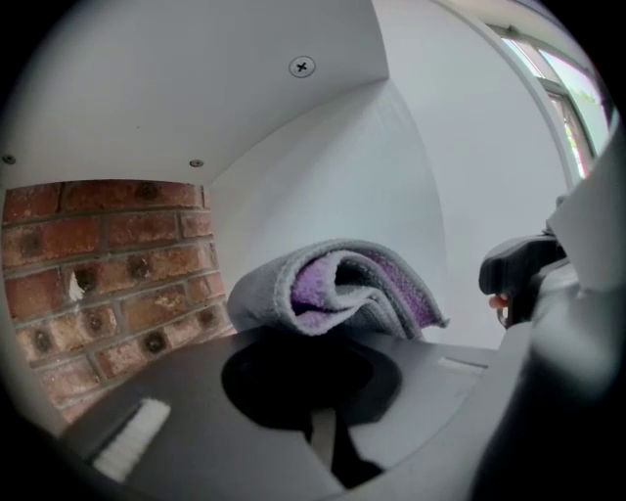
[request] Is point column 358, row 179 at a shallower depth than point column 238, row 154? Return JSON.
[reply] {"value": true}
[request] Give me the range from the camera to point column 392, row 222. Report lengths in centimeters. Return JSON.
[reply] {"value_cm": 8}
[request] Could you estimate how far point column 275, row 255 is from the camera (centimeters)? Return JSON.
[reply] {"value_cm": 12}
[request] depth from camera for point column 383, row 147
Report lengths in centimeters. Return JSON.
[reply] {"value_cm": 7}
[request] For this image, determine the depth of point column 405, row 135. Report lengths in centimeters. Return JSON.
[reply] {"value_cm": 6}
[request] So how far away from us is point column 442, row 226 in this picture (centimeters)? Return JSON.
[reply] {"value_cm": 6}
